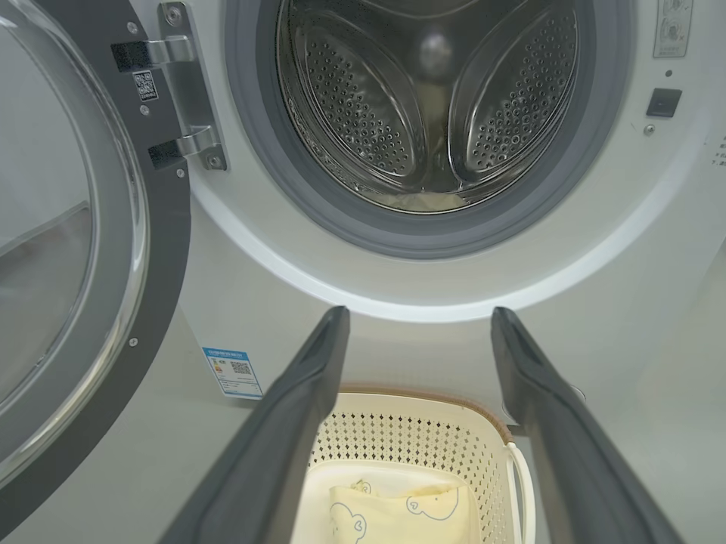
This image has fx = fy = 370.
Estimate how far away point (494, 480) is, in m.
0.407
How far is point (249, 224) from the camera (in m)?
0.398
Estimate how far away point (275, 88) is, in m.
0.323
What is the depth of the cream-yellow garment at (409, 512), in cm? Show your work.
Real size ≈ 16.3 cm
Endpoints: (330, 512), (475, 512)
Apparent size = 475 - 330 = 145 px
Distance = focal length · real size / apparent size = 370 · 16.3 / 145 = 41.6 cm
